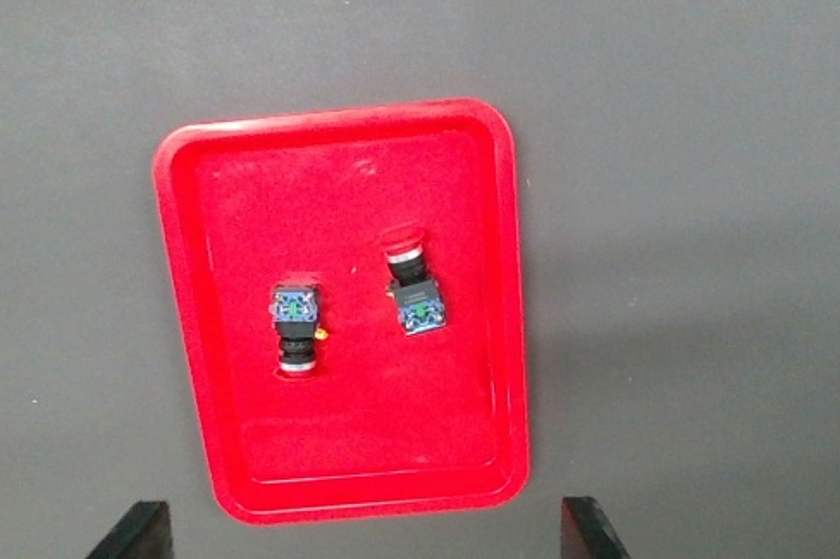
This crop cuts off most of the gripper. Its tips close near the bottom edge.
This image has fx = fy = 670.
The lateral move that lines the hand up with the red tray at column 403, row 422 is 0.3 centimetres to the right.
Projected onto the approach axis, the distance from the fingertips to the red tray comes to 39.9 centimetres.
